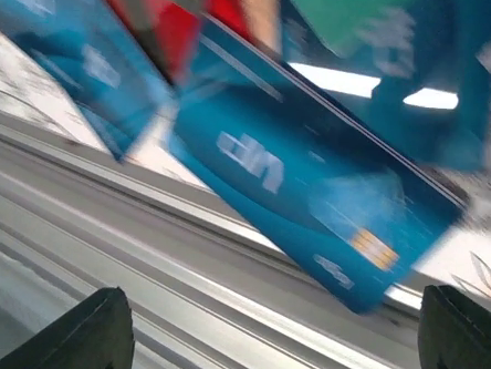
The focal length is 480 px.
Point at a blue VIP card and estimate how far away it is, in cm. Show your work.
Position in the image: (353, 211)
Edge pixels: (180, 88), (417, 259)
Size in the image = √((417 − 180)² + (259 − 88)²) = 292 px
Physical size ≈ 8.6 cm
Distance = focal length × physical size ÷ size in the image = 480 × 8.6 ÷ 292 = 14.1 cm
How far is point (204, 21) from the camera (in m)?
0.13
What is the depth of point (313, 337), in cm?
16.0
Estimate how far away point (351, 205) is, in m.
0.13
